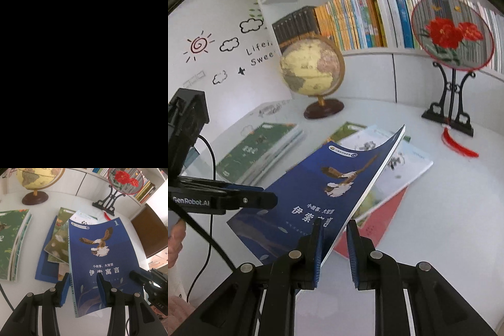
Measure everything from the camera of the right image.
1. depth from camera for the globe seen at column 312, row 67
That's 13.4 inches.
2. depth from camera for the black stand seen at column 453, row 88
That's 10.6 inches.
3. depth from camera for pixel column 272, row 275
That's 2.2 inches.
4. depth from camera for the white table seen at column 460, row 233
That's 6.3 inches.
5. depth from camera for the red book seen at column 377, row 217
That's 8.1 inches.
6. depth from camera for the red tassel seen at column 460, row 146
That's 10.6 inches.
